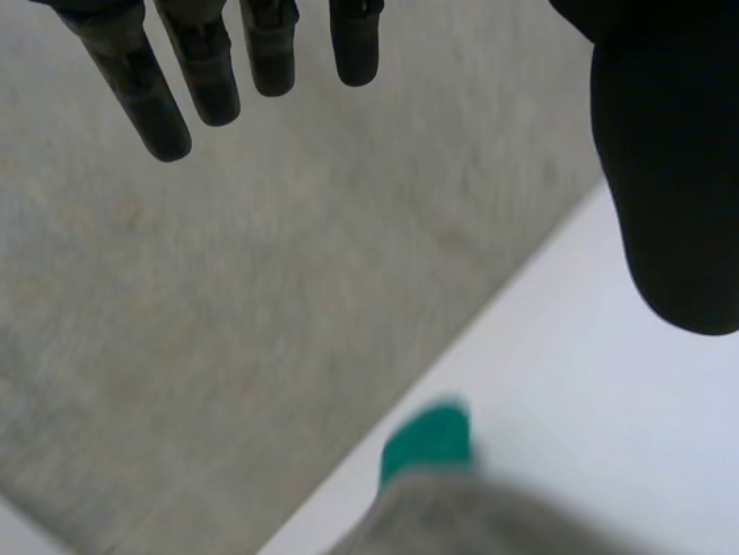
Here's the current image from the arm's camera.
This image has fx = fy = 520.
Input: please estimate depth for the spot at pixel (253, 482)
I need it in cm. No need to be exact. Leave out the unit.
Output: 65
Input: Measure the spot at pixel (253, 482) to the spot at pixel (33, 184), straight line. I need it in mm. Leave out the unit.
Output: 436
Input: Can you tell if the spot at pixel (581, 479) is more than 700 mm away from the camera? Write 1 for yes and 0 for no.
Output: 0
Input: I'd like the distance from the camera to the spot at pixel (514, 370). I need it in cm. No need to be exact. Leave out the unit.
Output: 54
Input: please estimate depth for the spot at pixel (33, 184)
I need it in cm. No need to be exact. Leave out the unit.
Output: 57
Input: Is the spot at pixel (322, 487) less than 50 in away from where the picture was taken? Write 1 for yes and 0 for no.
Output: 1
